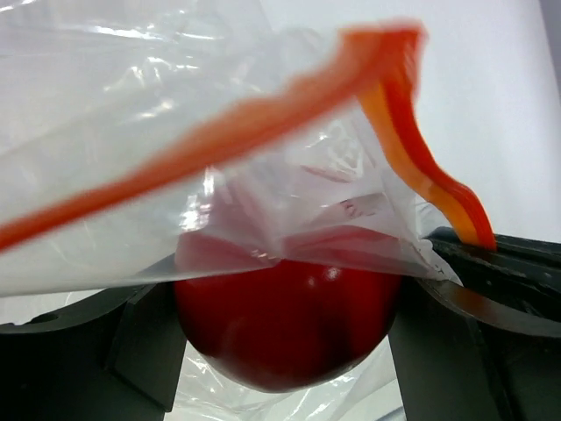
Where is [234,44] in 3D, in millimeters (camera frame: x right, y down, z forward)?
(-43, -142, 291)

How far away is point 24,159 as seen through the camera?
0.24 m

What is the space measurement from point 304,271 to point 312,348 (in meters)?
0.02

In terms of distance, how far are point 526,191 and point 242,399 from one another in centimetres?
40.4

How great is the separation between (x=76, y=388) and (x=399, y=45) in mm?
389

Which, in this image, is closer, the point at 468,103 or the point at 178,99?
the point at 178,99

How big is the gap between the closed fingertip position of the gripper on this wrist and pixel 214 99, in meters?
0.18

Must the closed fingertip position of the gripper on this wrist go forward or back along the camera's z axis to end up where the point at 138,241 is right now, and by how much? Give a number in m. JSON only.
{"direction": "forward", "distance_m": 0.084}

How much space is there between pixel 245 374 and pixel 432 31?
0.41 meters

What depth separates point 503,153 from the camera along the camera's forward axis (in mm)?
407

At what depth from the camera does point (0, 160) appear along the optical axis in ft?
0.77

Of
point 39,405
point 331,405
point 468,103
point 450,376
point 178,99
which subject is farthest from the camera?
point 468,103

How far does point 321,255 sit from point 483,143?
1.260 feet

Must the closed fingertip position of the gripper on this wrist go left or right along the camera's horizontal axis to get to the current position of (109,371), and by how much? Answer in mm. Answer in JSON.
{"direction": "left", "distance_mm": 41}

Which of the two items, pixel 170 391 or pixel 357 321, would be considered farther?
pixel 170 391

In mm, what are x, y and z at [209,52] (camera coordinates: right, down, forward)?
(-62, -132, 283)

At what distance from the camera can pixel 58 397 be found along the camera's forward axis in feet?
0.21

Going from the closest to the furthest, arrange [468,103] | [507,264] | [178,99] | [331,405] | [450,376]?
[450,376]
[507,264]
[178,99]
[331,405]
[468,103]

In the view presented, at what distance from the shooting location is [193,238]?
0.10 m

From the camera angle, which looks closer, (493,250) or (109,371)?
(109,371)

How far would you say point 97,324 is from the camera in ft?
0.24

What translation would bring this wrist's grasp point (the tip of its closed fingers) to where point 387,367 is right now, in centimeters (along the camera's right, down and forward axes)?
(9.6, 12.8, 17.1)

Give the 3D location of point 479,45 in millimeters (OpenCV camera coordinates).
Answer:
(233, -199, 407)

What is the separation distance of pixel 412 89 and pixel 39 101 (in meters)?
0.33

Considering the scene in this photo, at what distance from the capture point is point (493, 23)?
0.42 meters

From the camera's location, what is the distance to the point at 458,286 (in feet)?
0.32

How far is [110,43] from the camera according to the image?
0.827 feet
